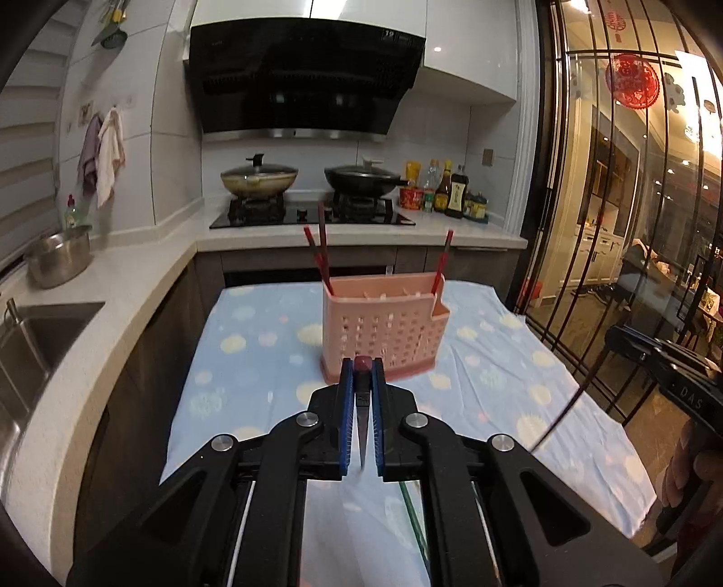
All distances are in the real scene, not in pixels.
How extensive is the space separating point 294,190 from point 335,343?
115.1 cm

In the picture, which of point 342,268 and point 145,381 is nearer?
point 145,381

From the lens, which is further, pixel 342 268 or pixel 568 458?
pixel 342 268

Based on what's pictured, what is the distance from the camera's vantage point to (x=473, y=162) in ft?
4.521

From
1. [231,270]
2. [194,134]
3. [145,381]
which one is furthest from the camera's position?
[194,134]

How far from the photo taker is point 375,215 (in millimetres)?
1098

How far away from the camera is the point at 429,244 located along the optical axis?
3.195 feet

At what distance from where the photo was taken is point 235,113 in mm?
947

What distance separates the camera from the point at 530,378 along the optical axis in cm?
42.2

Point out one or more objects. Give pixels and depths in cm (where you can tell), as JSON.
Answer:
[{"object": "dark red chopstick", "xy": [363, 416]}, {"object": "tabletop", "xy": [252, 352], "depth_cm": 42.9}]

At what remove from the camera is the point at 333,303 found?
327 mm

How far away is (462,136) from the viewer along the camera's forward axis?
137.3 cm

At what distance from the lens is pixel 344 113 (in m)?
1.083

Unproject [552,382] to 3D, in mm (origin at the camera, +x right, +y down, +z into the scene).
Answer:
(357, 166, 413)

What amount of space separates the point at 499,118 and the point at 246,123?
4.063ft

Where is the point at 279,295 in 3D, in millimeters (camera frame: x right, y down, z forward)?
(-181, 5, 591)

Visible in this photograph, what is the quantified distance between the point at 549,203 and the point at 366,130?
91.5cm

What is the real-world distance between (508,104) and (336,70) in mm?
859
